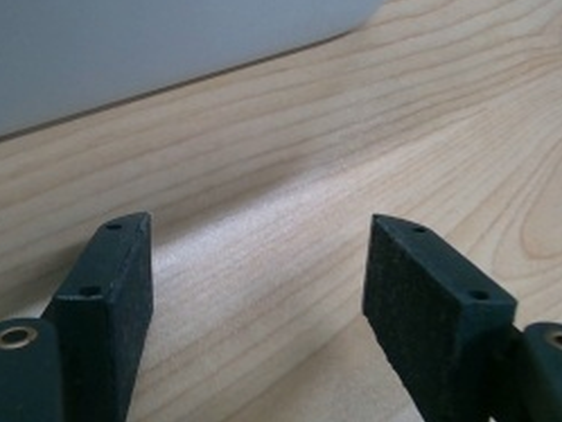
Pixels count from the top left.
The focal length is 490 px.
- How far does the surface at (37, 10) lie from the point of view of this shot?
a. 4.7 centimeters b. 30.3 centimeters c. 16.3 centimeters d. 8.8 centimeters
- d
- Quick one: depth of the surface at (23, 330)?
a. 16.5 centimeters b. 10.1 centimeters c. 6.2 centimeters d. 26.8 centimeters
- c
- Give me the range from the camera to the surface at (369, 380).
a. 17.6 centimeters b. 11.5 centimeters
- b
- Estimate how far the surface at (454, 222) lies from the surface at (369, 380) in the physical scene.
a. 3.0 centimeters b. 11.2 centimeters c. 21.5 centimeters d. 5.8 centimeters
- d
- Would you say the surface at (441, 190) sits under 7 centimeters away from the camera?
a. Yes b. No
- b
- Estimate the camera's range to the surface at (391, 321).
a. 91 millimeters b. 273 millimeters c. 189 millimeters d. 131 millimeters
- a
